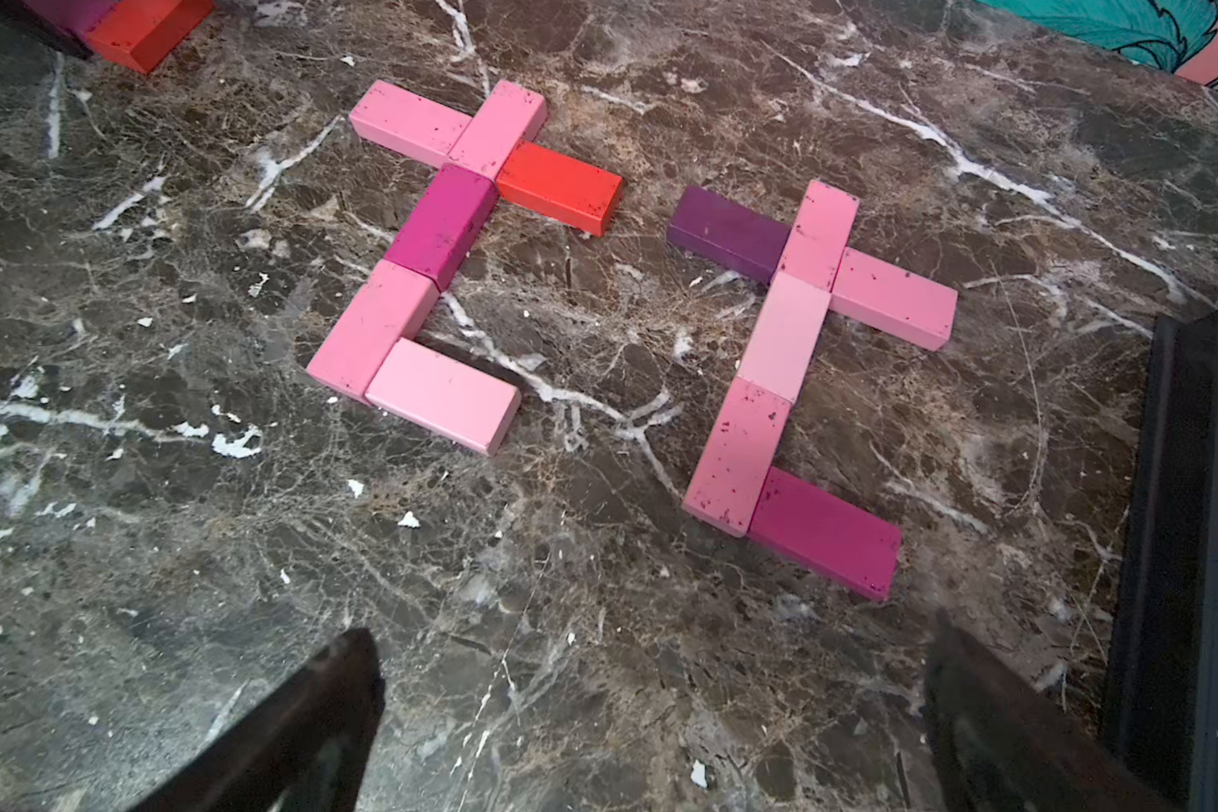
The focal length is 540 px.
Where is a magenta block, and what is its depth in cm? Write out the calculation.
Location: (825, 534)
Endpoints: (758, 501), (895, 567)
Span in the image = sqrt((895 - 758)^2 + (567 - 501)^2) = 152 px
Physical span ≈ 6.1 cm
Depth = focal length * physical span / span in the image = 540 * 6.1 / 152 = 21.7 cm
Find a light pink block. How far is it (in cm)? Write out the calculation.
Location: (889, 298)
Endpoints: (837, 278), (952, 323)
Span in the image = sqrt((952 - 837)^2 + (323 - 278)^2) = 123 px
Physical span ≈ 6.0 cm
Depth = focal length * physical span / span in the image = 540 * 6.0 / 123 = 26.3 cm
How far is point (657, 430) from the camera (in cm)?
25.5
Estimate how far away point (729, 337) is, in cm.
27.5
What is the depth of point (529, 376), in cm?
26.0
